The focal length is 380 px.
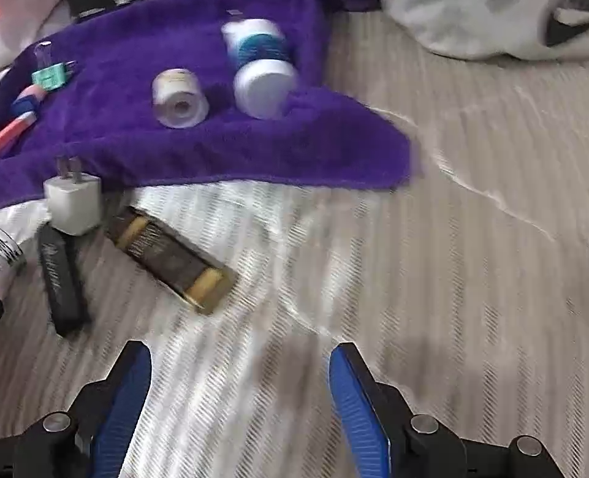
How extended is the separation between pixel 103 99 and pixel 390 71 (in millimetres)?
225

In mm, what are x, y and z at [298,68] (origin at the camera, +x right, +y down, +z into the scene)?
(4, -98, 201)

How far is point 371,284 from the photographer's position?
0.540ft

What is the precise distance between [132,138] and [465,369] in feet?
0.640

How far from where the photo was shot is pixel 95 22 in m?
0.303

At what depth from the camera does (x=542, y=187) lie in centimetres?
17.9

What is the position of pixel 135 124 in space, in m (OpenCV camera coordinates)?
(-0.110, -0.082, 0.241)

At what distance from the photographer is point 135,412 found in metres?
0.090

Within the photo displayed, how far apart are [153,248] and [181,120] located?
0.093 meters

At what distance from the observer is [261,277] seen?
0.173m

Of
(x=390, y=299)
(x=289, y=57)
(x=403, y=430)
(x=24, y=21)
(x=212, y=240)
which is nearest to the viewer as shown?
(x=403, y=430)

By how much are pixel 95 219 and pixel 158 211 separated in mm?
40

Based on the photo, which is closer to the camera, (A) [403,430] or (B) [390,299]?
(A) [403,430]

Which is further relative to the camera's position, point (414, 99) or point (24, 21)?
point (24, 21)

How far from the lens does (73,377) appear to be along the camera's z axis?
0.155 metres

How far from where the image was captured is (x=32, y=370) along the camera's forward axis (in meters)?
0.158

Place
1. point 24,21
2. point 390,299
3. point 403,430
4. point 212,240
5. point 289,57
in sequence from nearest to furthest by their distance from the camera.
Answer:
1. point 403,430
2. point 390,299
3. point 212,240
4. point 289,57
5. point 24,21

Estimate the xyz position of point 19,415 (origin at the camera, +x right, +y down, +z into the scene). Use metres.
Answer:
(-0.143, 0.094, 0.144)

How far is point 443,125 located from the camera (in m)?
0.208

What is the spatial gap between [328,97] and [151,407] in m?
0.164

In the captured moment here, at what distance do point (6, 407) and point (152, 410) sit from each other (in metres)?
0.097

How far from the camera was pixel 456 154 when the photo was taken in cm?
19.7

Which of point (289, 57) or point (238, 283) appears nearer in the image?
point (238, 283)
